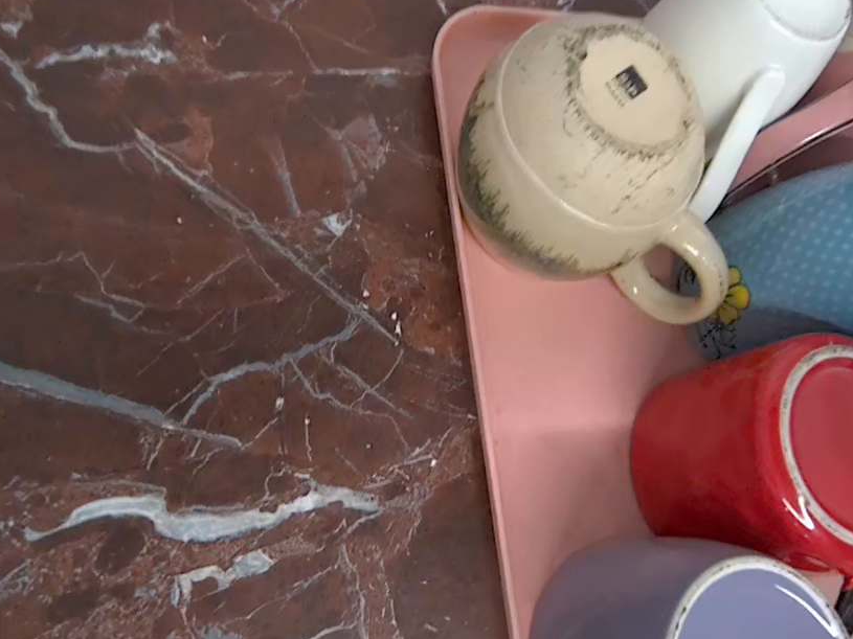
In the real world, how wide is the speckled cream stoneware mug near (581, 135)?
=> 9.7 centimetres
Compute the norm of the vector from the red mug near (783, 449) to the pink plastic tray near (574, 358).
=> 10.3 centimetres
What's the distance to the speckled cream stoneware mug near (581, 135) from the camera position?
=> 25.7 centimetres
